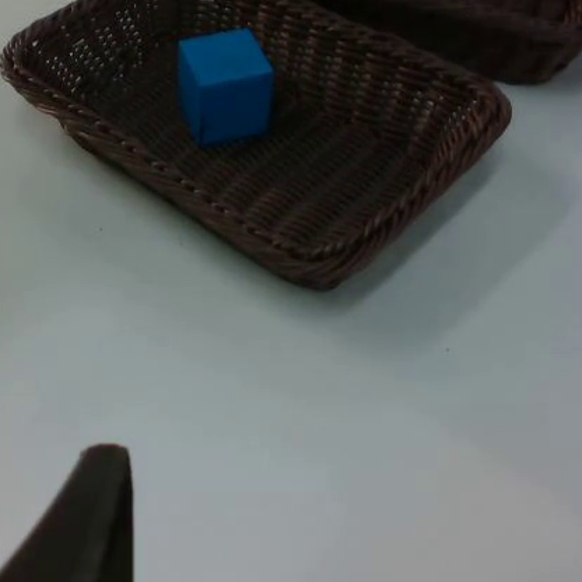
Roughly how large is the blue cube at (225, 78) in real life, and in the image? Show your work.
True size ~ 6.9 cm
Opposite edges: (218, 34), (235, 139)
Size in the image = sqrt((235 - 218)**2 + (139 - 34)**2) = 106 px
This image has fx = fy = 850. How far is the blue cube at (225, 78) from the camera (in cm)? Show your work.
Depth = focal length * true size / size in the image = 850 * 6.9 / 106 = 55.3 cm
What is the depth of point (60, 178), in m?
0.578
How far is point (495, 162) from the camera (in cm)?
56.5
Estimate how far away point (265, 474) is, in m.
0.426
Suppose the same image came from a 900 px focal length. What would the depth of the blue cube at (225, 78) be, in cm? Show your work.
Depth = focal length * true size / size in the image = 900 * 6.9 / 106 = 58.6 cm
